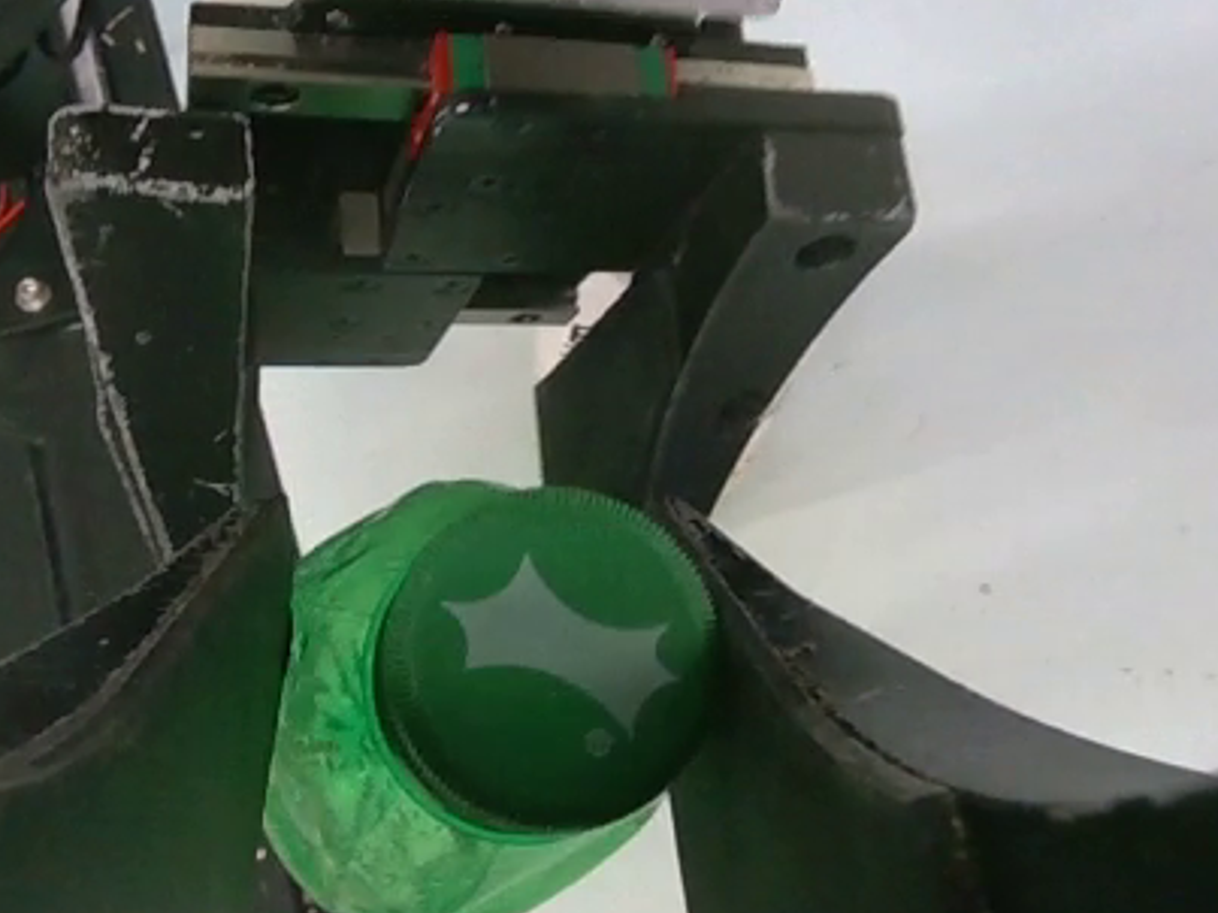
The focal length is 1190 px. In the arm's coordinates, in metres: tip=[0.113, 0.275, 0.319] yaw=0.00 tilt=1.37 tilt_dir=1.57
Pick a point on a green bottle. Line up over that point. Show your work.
Green bottle: at (503, 648)
Where the gripper would land: (479, 828)
Gap right in the image: about 0.004 m
Gap up in the image: about -0.028 m (measured parallel to the ground, though from here the point appears above the landing spot)
Image right, in the arm's axes = (cos(yaw), sin(yaw)) = (cos(0.00), sin(0.00)) = (1.000, 0.000)
Image up, in the arm's axes = (-sin(yaw), cos(yaw)) = (0.000, 1.000)
Move = gap right * image right + gap up * image up = 0.004 * (1.000, 0.000) + (-0.028) * (0.000, 1.000) = (0.004, -0.028) m
Goal = tip + move = (0.113, 0.275) + (0.004, -0.028) = (0.117, 0.247) m
Distance to move = sqrt(0.004^2 + (-0.028)^2) = 0.028 m
Lined up before the move (within 0.02 m)? 0.028 >= 0.02, so no
